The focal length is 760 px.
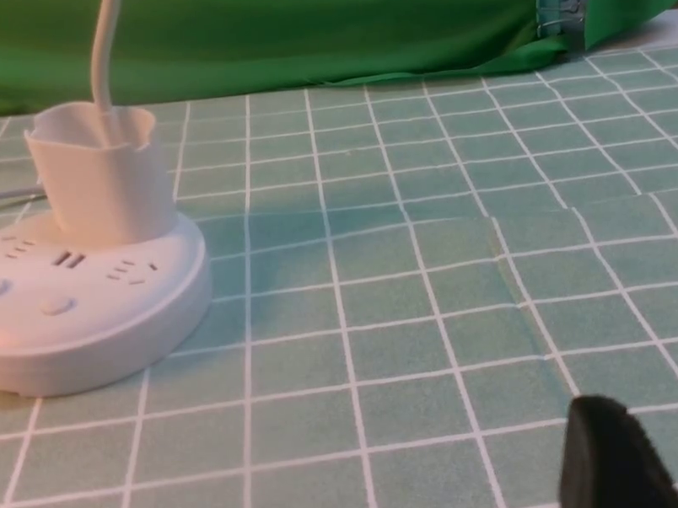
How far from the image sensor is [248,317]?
1.299 ft

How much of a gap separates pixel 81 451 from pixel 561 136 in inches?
14.64

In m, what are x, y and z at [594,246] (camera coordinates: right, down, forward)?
(0.142, -0.004, 0.419)

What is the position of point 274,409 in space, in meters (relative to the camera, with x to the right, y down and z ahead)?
(-0.028, 0.069, 0.341)

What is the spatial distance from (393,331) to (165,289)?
0.113 metres

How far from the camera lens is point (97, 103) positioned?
0.400 metres

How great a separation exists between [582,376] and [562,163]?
0.199 m

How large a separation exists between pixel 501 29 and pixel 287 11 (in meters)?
0.175

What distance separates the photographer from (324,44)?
62.3 centimetres

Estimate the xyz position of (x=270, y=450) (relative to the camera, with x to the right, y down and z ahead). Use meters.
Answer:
(-0.029, 0.082, 0.322)

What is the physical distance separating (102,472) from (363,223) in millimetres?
208

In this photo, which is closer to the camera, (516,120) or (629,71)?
(516,120)

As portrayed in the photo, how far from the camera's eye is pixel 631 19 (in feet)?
2.153

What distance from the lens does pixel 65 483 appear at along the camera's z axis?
31.9 cm

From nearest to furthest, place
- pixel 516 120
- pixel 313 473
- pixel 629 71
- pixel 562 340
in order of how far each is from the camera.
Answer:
pixel 313 473, pixel 562 340, pixel 516 120, pixel 629 71

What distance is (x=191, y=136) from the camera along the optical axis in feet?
1.908

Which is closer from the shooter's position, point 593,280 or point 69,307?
point 69,307

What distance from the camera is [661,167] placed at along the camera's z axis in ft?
1.585

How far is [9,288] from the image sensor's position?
381 millimetres

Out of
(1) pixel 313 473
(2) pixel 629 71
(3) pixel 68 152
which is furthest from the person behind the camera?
(2) pixel 629 71

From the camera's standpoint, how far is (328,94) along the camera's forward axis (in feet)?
2.043

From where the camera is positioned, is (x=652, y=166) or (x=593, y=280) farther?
(x=652, y=166)

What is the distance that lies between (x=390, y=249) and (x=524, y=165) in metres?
0.128
